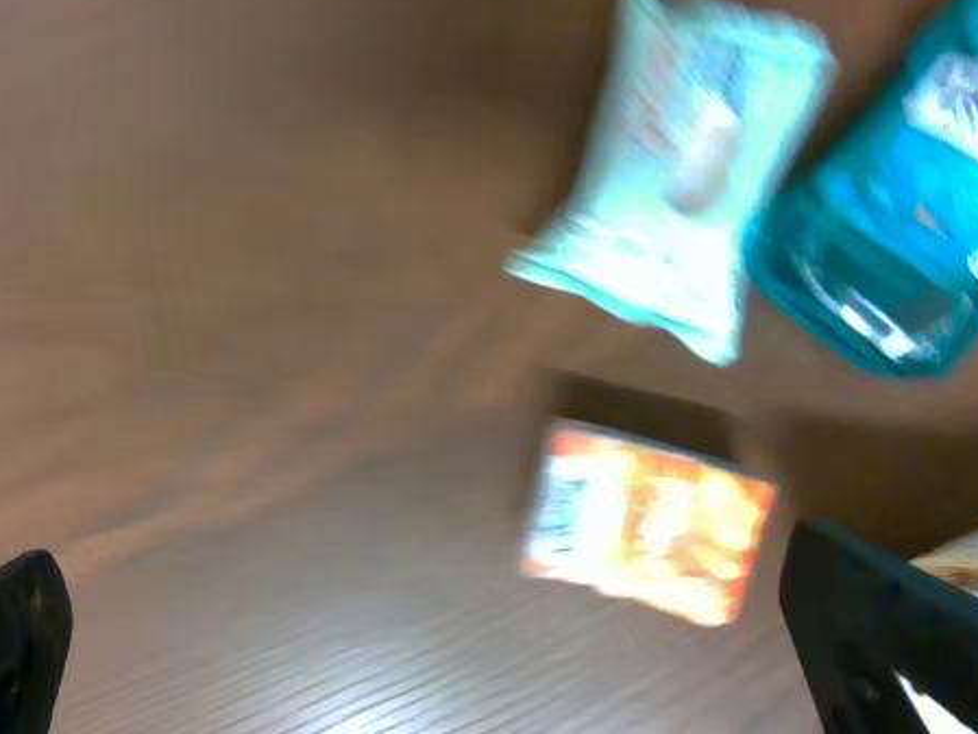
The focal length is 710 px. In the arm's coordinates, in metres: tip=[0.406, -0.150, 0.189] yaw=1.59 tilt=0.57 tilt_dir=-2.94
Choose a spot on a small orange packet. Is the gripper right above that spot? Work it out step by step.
Small orange packet: at (645, 519)
Where the gripper would land: (463, 490)
Gap right in the image ~ 0.065 m
Gap up in the image ~ -0.007 m
Image right, in the arm's axes = (cos(yaw), sin(yaw)) = (cos(1.59), sin(1.59)) = (-0.019, 1.000)
Image up, in the arm's axes = (-sin(yaw), cos(yaw)) = (-1.000, -0.019)
Move = gap right * image right + gap up * image up = 0.065 * (-0.019, 1.000) + (-0.007) * (-1.000, -0.019) = (0.006, 0.065) m
Target = tip + move = (0.406, -0.150) + (0.006, 0.065) = (0.412, -0.085) m
Distance to move = sqrt(0.006**2 + 0.065**2) = 0.065 m
Lined up (within 0.02 m)? 0.065 >= 0.02, so no
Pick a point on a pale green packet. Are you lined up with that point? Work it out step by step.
Pale green packet: at (719, 79)
Where the gripper would land: (463, 490)
Gap right in the image ~ 0.094 m
Gap up in the image ~ 0.150 m
Image right, in the arm's axes = (cos(yaw), sin(yaw)) = (cos(1.59), sin(1.59)) = (-0.019, 1.000)
Image up, in the arm's axes = (-sin(yaw), cos(yaw)) = (-1.000, -0.019)
Move = gap right * image right + gap up * image up = 0.094 * (-0.019, 1.000) + 0.150 * (-1.000, -0.019) = (-0.152, 0.091) m
Target = tip + move = (0.406, -0.150) + (-0.152, 0.091) = (0.254, -0.059) m
Distance to move = sqrt((-0.152)**2 + 0.091**2) = 0.177 m
Lined up (within 0.02 m)? 0.177 >= 0.02, so no
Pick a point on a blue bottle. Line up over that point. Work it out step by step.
Blue bottle: at (894, 236)
Where the gripper would land: (463, 490)
Gap right in the image ~ 0.150 m
Gap up in the image ~ 0.091 m
Image right, in the arm's axes = (cos(yaw), sin(yaw)) = (cos(1.59), sin(1.59)) = (-0.019, 1.000)
Image up, in the arm's axes = (-sin(yaw), cos(yaw)) = (-1.000, -0.019)
Move = gap right * image right + gap up * image up = 0.150 * (-0.019, 1.000) + 0.091 * (-1.000, -0.019) = (-0.094, 0.148) m
Target = tip + move = (0.406, -0.150) + (-0.094, 0.148) = (0.312, -0.002) m
Distance to move = sqrt((-0.094)**2 + 0.148**2) = 0.175 m
Lined up to begin with (within 0.02 m)? 0.175 >= 0.02, so no
